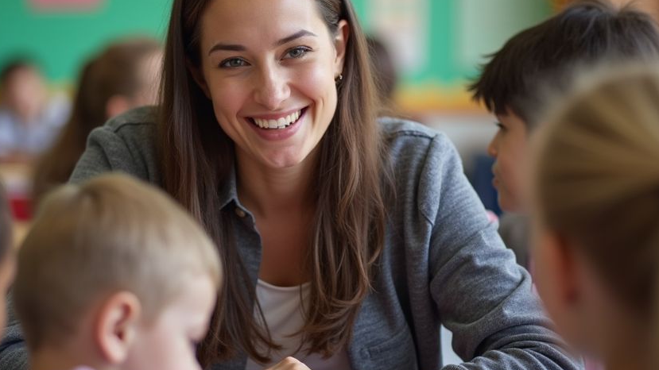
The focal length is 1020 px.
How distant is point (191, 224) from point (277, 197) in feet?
2.26

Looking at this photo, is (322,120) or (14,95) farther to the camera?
(14,95)

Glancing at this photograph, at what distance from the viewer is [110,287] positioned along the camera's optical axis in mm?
991

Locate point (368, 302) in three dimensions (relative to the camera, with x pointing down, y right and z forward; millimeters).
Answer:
(192, 63, 1667)

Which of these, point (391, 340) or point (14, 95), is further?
point (14, 95)

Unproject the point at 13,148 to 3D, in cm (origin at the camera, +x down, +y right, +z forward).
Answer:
(-22, -187, 592)

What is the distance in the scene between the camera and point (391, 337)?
66.0 inches

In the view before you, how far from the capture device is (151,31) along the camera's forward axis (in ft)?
19.5

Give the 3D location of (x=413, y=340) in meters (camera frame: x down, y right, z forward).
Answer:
(0.26, 0.14, 1.73)

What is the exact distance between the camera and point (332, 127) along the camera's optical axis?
170cm

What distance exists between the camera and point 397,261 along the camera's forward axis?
1.68 m

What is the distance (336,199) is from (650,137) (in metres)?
0.87

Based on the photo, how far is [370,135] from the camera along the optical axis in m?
1.69

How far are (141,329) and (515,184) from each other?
0.90 metres

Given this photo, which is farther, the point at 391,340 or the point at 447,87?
the point at 447,87

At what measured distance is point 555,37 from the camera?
170 cm

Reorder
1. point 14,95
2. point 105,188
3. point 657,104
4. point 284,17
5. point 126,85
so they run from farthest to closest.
point 14,95
point 126,85
point 284,17
point 105,188
point 657,104

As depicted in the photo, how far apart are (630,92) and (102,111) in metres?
2.09

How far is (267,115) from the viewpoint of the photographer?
1613 mm

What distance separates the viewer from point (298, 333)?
5.37ft

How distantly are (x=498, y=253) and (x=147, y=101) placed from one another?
4.76 ft

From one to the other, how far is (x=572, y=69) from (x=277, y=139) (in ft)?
1.62

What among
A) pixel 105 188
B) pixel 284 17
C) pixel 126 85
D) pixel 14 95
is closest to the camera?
pixel 105 188
